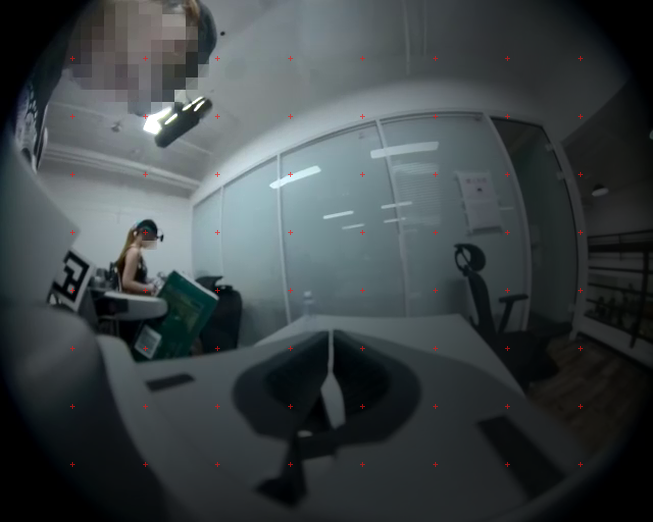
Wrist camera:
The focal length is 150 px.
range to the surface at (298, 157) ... 143 cm
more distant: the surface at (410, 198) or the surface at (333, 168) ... the surface at (333, 168)
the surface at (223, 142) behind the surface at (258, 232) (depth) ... 41 cm
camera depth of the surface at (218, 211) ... 194 cm
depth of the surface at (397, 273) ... 111 cm
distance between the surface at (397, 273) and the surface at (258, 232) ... 146 cm
